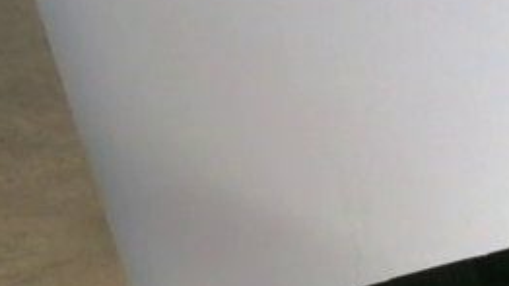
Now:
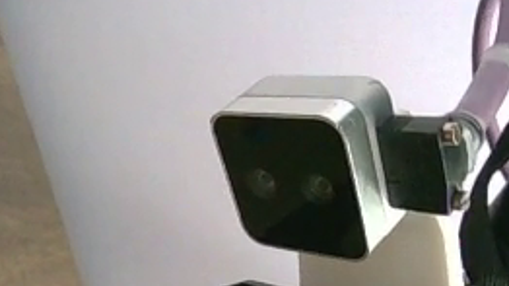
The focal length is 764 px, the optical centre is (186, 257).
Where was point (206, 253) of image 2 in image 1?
[224, 162]
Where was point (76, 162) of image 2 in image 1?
[90, 66]
